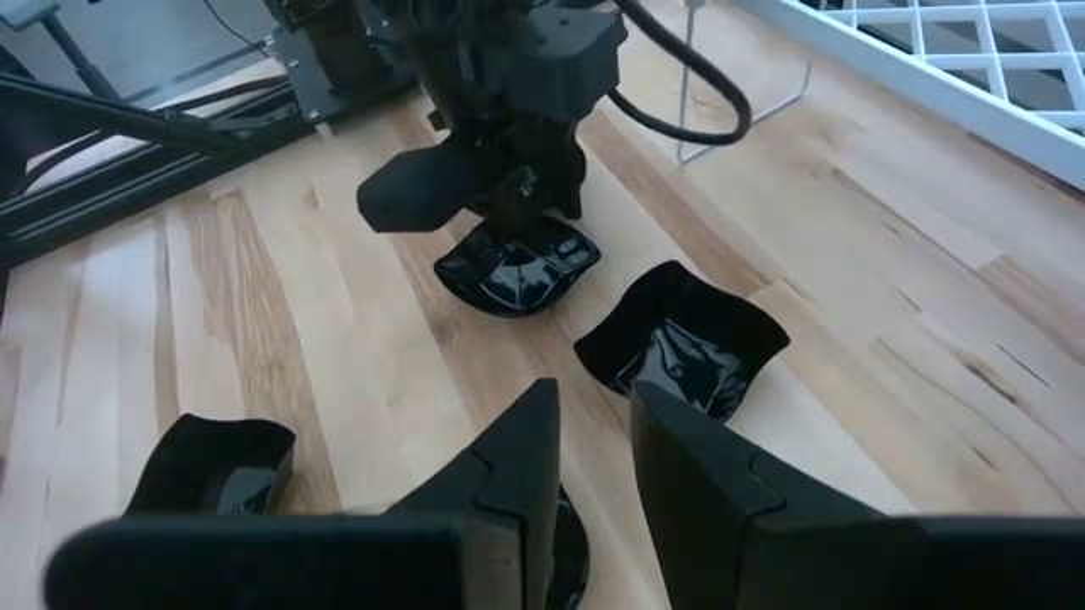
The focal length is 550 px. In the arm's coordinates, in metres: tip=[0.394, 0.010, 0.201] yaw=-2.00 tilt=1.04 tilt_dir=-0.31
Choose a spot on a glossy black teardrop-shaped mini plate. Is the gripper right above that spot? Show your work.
Glossy black teardrop-shaped mini plate: pixel (684, 338)
Where the gripper would land: (648, 597)
Error right in the image ≈ 0.037 m
Error up in the image ≈ 0.133 m
Image right, in the arm's axes = (cos(yaw), sin(yaw)) = (cos(-2.00), sin(-2.00)) = (-0.416, -0.909)
Image up, in the arm's axes = (-sin(yaw), cos(yaw)) = (0.909, -0.416)
Move = error right × image right + error up × image up = 0.037 × (-0.416, -0.909) + 0.133 × (0.909, -0.416) = (0.106, -0.089) m
Goal = tip + move = (0.394, 0.010) + (0.106, -0.089) = (0.500, -0.079) m
Length of the move = √(0.106² + (-0.089)²) = 0.138 m
Lined up (within 0.02 m)? 0.138 ≥ 0.02, so no
